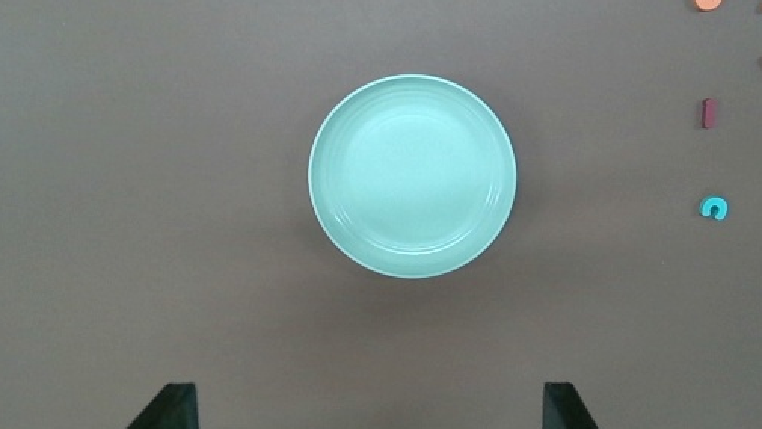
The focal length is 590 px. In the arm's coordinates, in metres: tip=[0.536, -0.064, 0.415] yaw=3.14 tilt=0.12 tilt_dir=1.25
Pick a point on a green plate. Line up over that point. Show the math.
Green plate: at (412, 159)
Going straight down, the gripper lands at: (414, 153)
Gap right in the picture ~ -0.001 m
Gap up in the picture ~ -0.006 m
Picture right, in the arm's axes = (cos(yaw), sin(yaw)) = (cos(3.14), sin(3.14)) = (-1.000, 0.002)
Picture up, in the arm's axes = (-sin(yaw), cos(yaw)) = (-0.002, -1.000)
Move = gap right * picture right + gap up * picture up = -0.001 * (-1.000, 0.002) + (-0.006) * (-0.002, -1.000) = (0.001, 0.006) m
Goal = tip + move = (0.536, -0.064) + (0.001, 0.006) = (0.537, -0.058) m
Distance to move = sqrt(0.001**2 + 0.006**2) = 0.006 m
Already lined up (within 0.02 m)? 0.006 < 0.02, so yes
